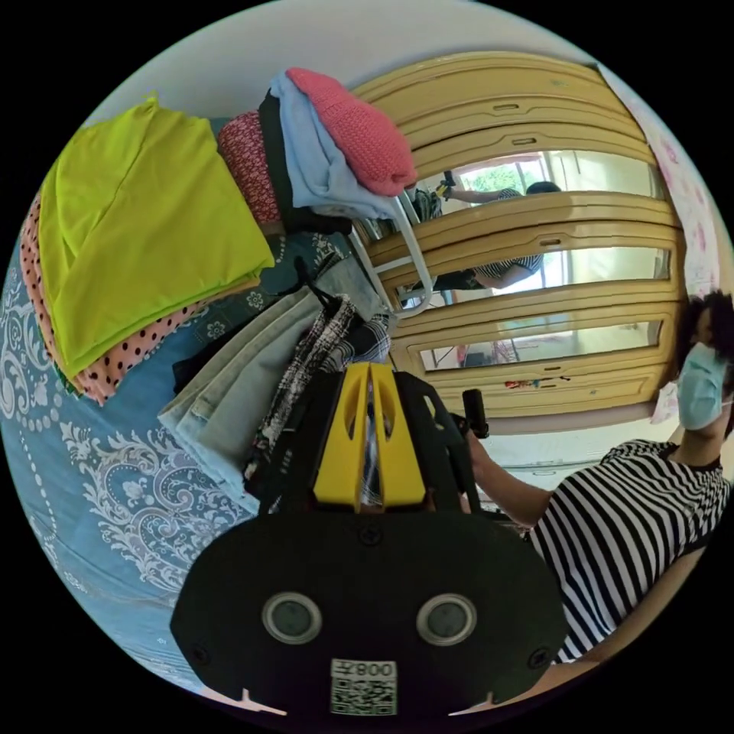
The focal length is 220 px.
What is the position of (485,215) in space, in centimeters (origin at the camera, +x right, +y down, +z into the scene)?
(35.1, -47.3, 48.4)

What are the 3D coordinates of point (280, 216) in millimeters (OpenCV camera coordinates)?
(-164, -295, 321)

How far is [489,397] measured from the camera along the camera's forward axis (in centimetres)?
107.1

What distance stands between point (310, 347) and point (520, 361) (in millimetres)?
1027

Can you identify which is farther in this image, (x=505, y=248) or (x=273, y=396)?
(x=505, y=248)

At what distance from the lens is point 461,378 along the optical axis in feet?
3.39

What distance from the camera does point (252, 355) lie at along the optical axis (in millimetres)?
174

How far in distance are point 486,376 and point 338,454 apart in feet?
3.49

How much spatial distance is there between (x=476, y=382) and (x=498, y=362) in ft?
0.50

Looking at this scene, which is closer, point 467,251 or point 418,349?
point 467,251

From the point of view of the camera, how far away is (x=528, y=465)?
4.059ft

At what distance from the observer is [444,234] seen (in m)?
0.57

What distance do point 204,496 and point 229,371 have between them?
0.26 meters

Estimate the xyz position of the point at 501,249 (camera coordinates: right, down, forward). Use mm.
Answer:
(420, -392, 535)

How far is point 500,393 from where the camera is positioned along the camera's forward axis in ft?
3.32

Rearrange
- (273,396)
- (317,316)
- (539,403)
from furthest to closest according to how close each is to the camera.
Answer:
(539,403) > (317,316) > (273,396)

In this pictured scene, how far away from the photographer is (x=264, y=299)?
14.92 inches

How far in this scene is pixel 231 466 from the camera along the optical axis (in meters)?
0.13

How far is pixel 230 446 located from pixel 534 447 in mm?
1537

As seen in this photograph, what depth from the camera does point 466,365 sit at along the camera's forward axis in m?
1.03

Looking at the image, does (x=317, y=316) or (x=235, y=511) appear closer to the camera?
(x=317, y=316)

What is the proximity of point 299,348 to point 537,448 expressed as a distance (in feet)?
4.96

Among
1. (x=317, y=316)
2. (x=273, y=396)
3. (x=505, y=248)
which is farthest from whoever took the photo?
(x=505, y=248)
